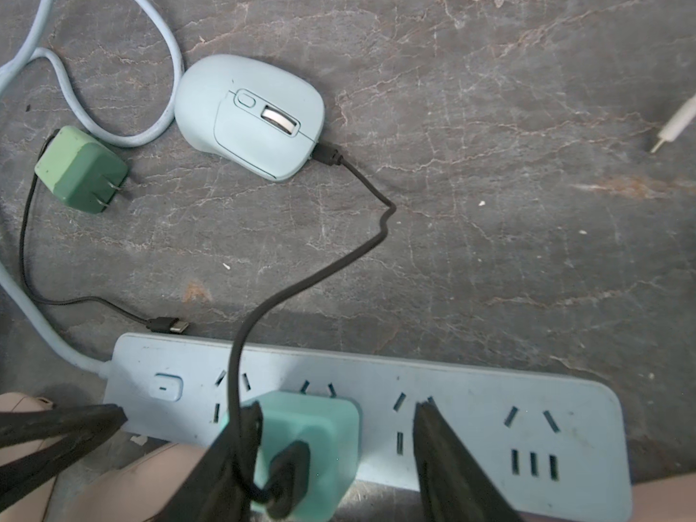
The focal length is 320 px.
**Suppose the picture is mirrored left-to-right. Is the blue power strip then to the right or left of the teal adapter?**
Left.

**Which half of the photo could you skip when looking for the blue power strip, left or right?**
Left.

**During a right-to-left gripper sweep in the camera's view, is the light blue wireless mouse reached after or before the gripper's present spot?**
After.

